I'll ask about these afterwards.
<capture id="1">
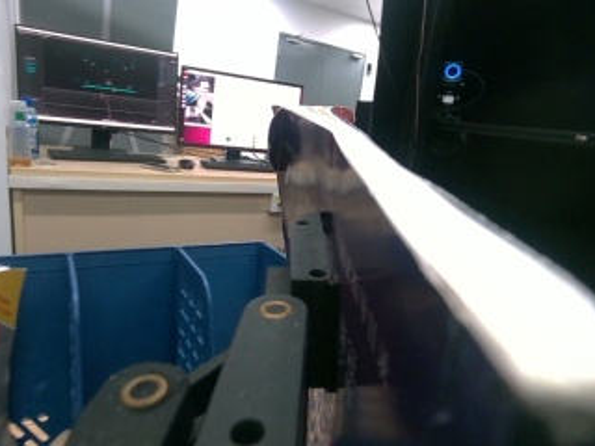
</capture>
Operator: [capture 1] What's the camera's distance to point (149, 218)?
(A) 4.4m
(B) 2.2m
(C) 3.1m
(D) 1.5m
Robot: D
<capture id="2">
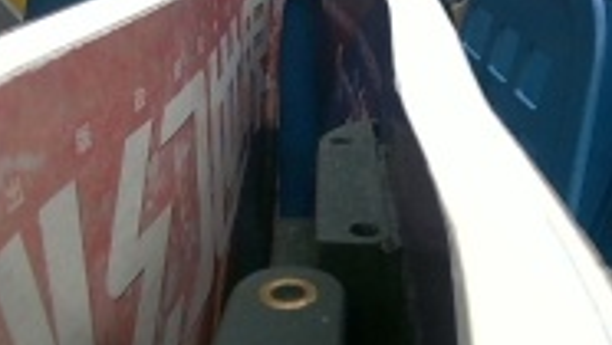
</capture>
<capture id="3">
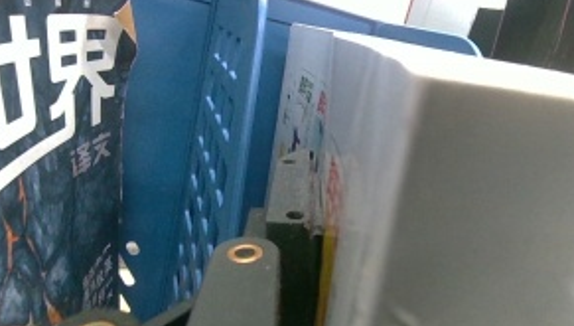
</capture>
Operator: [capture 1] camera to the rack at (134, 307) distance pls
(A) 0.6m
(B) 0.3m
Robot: B
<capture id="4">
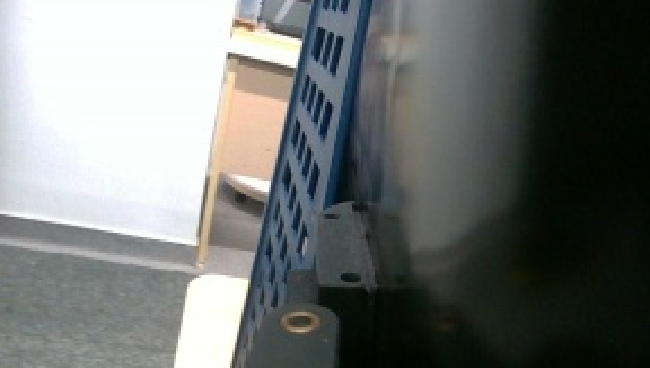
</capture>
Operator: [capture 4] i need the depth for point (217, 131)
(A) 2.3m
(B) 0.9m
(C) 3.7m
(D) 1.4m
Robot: D
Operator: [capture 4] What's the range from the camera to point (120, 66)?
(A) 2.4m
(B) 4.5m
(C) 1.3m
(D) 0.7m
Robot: C
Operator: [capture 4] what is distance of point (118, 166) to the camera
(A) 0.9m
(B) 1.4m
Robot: B
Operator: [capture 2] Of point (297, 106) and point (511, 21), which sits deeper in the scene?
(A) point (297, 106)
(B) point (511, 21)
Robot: A
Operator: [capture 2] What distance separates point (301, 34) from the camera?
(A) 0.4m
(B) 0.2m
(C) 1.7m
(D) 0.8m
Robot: B
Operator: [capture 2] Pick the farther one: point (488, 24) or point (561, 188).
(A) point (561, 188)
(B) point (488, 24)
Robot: B
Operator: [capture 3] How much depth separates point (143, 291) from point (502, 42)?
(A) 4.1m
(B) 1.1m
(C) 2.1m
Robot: B
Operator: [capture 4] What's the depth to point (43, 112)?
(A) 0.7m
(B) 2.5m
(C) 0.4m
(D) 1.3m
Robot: D
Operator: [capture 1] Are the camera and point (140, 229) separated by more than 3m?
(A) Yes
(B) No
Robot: B
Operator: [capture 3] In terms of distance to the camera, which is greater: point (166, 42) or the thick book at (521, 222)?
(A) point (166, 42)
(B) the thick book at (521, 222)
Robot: A
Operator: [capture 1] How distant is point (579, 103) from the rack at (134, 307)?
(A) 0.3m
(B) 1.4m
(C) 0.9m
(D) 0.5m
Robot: B
